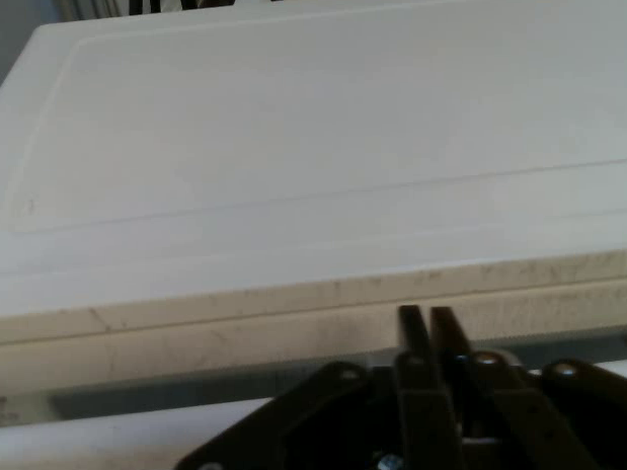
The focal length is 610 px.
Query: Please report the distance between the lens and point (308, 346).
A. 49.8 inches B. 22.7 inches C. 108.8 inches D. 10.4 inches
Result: D
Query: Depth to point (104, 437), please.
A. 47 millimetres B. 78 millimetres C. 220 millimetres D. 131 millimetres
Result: C
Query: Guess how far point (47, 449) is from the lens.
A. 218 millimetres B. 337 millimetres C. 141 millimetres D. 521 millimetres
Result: A
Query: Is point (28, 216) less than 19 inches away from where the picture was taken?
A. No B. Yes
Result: B
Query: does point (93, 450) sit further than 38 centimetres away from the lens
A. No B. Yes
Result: A
